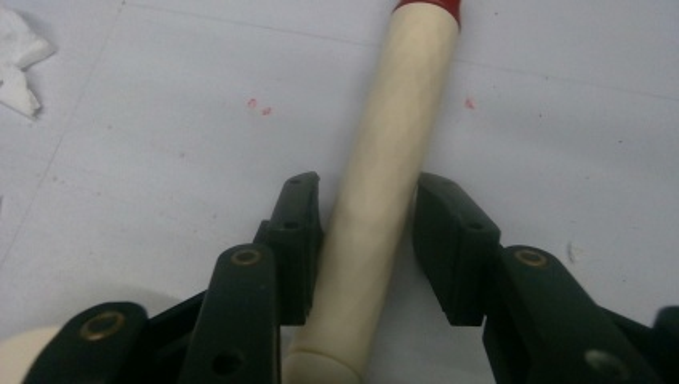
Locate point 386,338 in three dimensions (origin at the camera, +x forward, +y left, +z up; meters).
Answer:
(0.102, -0.014, -0.043)

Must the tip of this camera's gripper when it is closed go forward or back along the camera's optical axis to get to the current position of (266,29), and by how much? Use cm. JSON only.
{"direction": "forward", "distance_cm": 1.9}

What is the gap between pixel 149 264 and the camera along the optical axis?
107mm

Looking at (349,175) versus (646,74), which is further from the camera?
(646,74)

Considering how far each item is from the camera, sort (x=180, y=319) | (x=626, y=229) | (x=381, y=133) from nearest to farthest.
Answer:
(x=180, y=319) < (x=381, y=133) < (x=626, y=229)

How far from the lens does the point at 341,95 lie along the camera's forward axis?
4.88 inches

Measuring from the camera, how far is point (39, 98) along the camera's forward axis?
123mm

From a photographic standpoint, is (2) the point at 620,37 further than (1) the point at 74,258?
Yes

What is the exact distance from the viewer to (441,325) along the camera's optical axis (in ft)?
0.34

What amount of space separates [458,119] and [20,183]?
0.489ft

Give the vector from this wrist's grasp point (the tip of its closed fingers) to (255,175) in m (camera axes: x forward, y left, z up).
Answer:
(0.003, 0.036, 0.012)

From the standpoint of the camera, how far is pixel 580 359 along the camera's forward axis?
0.151ft

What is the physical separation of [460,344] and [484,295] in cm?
3.8

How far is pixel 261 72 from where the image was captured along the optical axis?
0.414ft

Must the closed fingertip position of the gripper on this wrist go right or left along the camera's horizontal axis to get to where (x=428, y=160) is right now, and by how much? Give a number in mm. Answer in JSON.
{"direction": "right", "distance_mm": 21}

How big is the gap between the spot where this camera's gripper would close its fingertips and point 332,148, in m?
0.03

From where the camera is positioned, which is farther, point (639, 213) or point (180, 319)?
point (639, 213)

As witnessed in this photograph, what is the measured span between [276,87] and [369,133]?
0.05m

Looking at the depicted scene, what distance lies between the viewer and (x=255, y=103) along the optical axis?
123 mm

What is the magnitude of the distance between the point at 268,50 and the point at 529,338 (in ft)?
0.39

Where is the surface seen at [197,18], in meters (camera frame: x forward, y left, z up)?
(0.132, 0.054, 0.066)

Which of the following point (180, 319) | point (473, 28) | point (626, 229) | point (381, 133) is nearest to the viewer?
point (180, 319)

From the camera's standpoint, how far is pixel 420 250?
0.09 metres

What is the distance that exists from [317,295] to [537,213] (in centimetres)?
7.8

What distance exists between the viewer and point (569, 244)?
0.362ft

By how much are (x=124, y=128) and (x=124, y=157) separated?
1.1 centimetres

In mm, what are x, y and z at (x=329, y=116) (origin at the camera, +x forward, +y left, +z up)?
(122, 3, 26)
